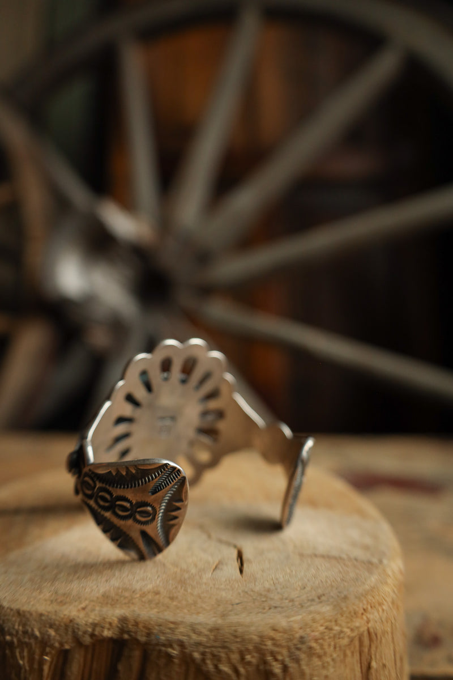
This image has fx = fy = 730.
Guess the length of the wheel spoke near (213, 126).
approx. 0.360 metres

Edge to edge, how wide is the wheel spoke near (213, 126)?
approx. 0.043 metres

How far is the wheel spoke near (213, 126) from me, looking through this camera?
approx. 1.107 metres

